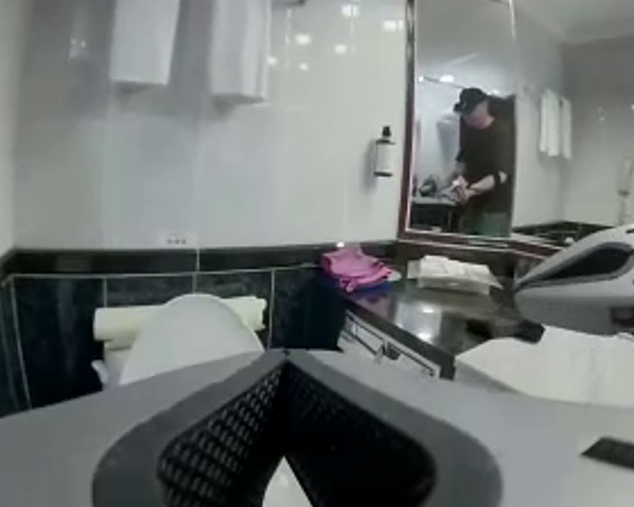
The lid at (180,333) lies at roughly 703 mm from the camera.
The distance between the lens and the point at (469,410) is 79 mm.
From the viewpoint of this photo, the point at (200,39) is 723 mm away.
Of the point at (87,426) and the point at (288,80), nearest the camera position is the point at (87,426).
The point at (152,112) sits 719 mm from the camera.
From the viewpoint of this photo, the point at (413,401) is 85 mm away.
Measured point to point, the lid at (180,333) and the point at (87,426) are 694 mm apart.
The depth at the point at (576,139) is 1784 mm.
